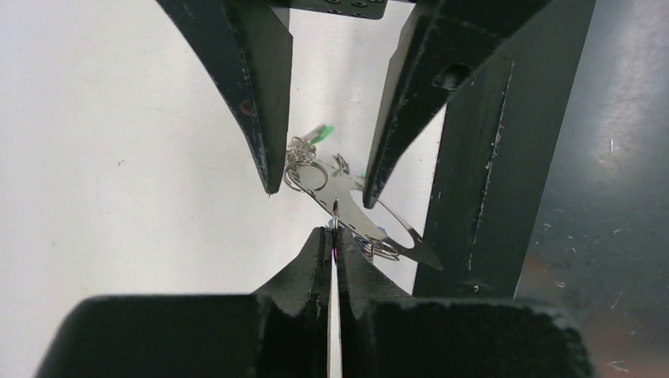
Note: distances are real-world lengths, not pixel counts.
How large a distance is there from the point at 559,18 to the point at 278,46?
364 mm

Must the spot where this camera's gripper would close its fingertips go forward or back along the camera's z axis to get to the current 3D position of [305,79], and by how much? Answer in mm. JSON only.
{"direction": "forward", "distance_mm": 248}

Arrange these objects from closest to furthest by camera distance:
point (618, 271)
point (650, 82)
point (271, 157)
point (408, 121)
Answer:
point (408, 121), point (271, 157), point (650, 82), point (618, 271)

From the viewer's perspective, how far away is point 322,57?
39.0cm

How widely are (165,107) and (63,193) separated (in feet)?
0.674

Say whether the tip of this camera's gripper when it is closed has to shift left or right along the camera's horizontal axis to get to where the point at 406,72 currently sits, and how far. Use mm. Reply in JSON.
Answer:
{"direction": "right", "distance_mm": 19}

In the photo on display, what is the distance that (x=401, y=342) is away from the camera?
3.1cm

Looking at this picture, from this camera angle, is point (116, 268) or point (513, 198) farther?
point (116, 268)

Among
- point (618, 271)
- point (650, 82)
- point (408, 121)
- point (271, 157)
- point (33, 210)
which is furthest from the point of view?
point (33, 210)

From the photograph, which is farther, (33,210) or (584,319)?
(33,210)

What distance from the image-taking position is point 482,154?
1.302ft

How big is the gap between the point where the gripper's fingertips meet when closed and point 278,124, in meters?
0.052

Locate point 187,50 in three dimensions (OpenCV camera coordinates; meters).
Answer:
(-0.180, -0.168, 0.403)

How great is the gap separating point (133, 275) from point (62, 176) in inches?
6.56

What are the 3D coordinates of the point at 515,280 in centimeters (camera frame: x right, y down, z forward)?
(22.3, 11.3, 42.9)

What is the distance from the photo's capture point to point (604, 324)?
1.410 ft

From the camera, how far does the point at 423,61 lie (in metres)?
0.084

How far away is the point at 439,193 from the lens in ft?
1.354

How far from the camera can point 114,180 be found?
45.8 centimetres

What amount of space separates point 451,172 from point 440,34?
1.139 feet

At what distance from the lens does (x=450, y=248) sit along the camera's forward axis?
428 mm

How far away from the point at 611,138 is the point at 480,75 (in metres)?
0.164

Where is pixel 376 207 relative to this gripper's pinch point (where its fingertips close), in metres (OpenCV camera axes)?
(0.048, 0.002, 0.276)

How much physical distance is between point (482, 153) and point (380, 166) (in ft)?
1.027

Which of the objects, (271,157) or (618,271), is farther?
(618,271)

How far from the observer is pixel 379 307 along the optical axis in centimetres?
3.4

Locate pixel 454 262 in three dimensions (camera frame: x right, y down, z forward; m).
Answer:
(0.146, 0.090, 0.432)
